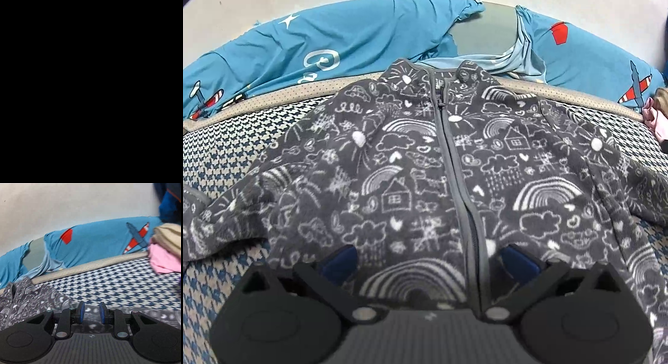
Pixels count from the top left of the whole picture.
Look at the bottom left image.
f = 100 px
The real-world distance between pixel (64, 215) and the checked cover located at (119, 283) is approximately 377 millimetres.
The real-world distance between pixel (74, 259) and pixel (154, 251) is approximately 318 millimetres.
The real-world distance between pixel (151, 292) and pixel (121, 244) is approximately 245 millimetres.
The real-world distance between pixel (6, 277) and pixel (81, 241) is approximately 417 millimetres.
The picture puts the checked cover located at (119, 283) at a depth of 302 millimetres.
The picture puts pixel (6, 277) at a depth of 402 millimetres.
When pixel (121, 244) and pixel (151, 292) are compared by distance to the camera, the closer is pixel (151, 292).
